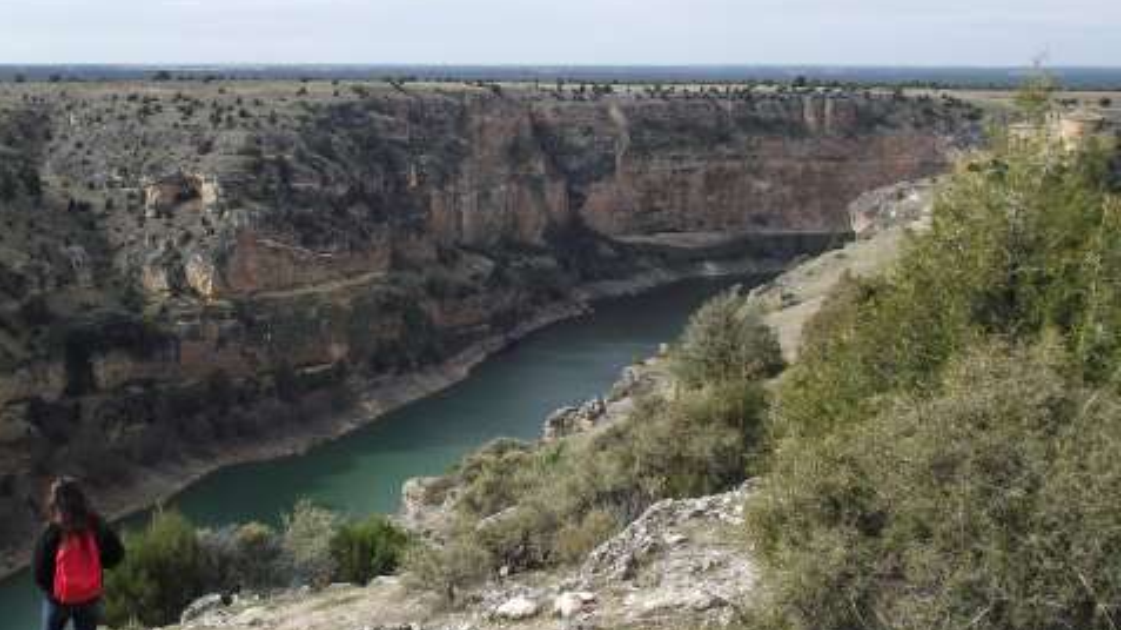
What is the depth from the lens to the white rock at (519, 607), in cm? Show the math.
Edge pixels: (493, 614), (538, 604)
Real span across the view ≈ 29.2 cm
Span in the image = √((538 - 493)² + (614 - 604)²) = 46 px
Focal length ≈ 1240 px
Distance from the camera = focal length · real span / span in the image = 1240 · 29.2 / 46 = 787.1 cm
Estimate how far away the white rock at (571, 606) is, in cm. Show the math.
Edge pixels: (552, 602), (594, 602)
Real span across the view ≈ 26.1 cm
Span in the image = 594 - 552 = 42 px
Distance from the camera = focal length · real span / span in the image = 1240 · 26.1 / 42 = 770.6 cm
